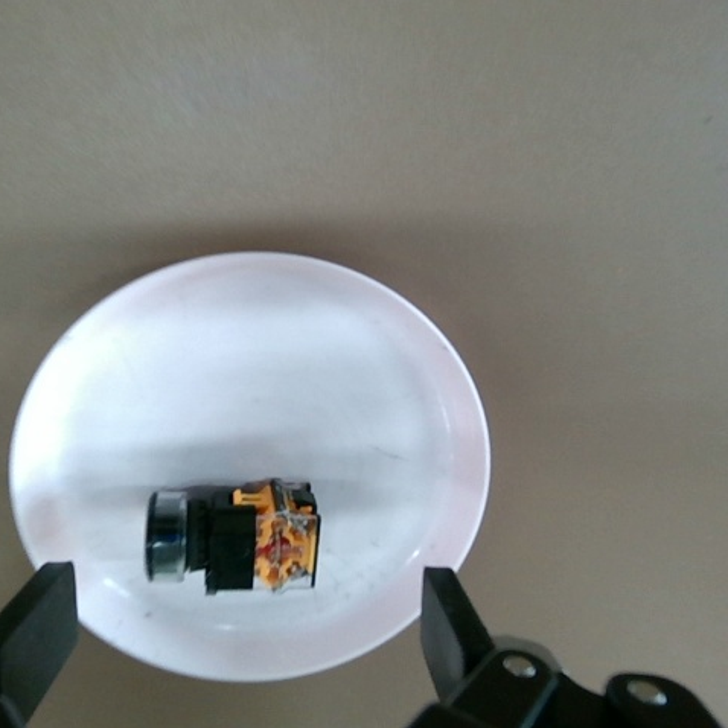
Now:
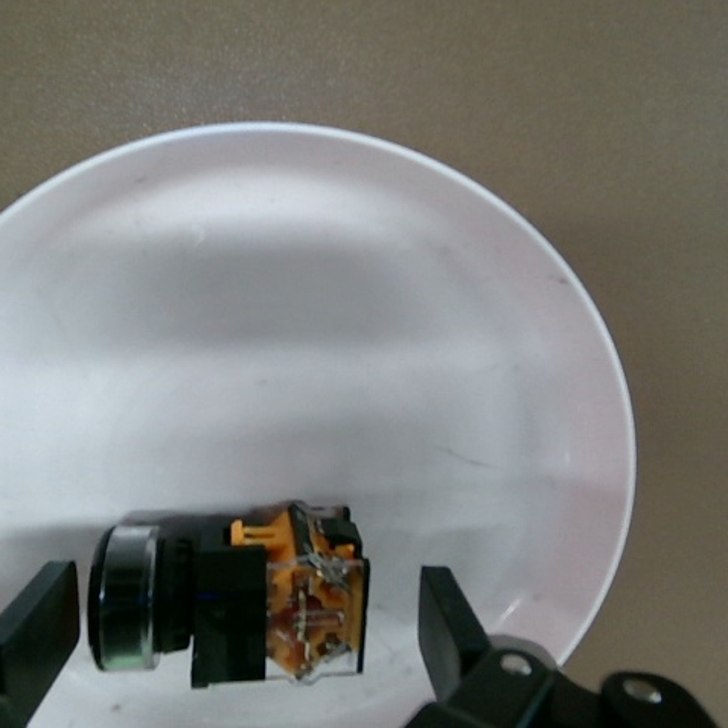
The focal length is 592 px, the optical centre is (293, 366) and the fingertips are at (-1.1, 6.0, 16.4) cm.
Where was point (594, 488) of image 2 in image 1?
[467, 478]
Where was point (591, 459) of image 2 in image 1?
[465, 459]
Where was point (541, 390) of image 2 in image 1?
[434, 412]
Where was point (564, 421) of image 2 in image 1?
[449, 433]
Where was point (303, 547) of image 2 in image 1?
[280, 506]
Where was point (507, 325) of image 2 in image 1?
[414, 369]
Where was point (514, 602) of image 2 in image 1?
[417, 549]
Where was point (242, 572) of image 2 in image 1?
[240, 522]
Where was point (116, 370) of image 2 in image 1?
[161, 390]
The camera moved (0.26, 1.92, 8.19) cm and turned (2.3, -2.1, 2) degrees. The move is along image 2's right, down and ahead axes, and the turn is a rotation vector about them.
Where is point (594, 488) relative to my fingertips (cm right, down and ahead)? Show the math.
Same point in image 1: (467, 478)
Lens distortion: small
Without the rotation = (467, 478) rotated by (-2.3, 2.1, -2) degrees = (497, 498)
Parallax in x = 497 − 594 = -97 px
Pixels from centre = 497 − 293 = 204 px
Depth = (focal length × move right − pixels from centre × move ahead) / parallax = (592 × 0.26 − 204 × 8.19) / (-97) = (153.92 − 1670.76) / (-97) = -1516.84 / (-97) = 15.6 cm
Right of the camera = (x − centre x) × depth / focal length = (594 − 293) × 15.6 / 592 = 7.9 cm
Down from the camera = (y − centre y) × depth / focal length = (488 − 366) × 15.6 / 592 = 3.2 cm
Offset = (right, down, depth) − fingertips = (7.9, 3.2, 15.6) − (-1.1, 6.0, 16.4) = (9.0, -2.8, -0.8) cm
Between the fingers? no
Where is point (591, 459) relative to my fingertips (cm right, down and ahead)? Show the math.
Same point in image 1: (465, 459)
Lens distortion: small
Without the rotation = (465, 459) rotated by (-2.3, 2.1, -2) degrees = (494, 478)
Parallax in x = 494 − 591 = -97 px
Pixels from centre = 494 − 293 = 201 px
Depth = (focal length × move right − pixels from centre × move ahead) / parallax = (592 × 0.26 − 201 × 8.19) / (-97) = (153.92 − 1646.19) / (-97) = -1492.27 / (-97) = 15.4 cm
Right of the camera = (x − centre x) × depth / focal length = (591 − 293) × 15.4 / 592 = 7.8 cm
Down from the camera = (y − centre y) × depth / focal length = (459 − 366) × 15.4 / 592 = 2.4 cm
Offset = (right, down, depth) − fingertips = (7.8, 2.4, 15.4) − (-1.1, 6.0, 16.4) = (8.9, -3.6, -1.0) cm
Between the fingers? no
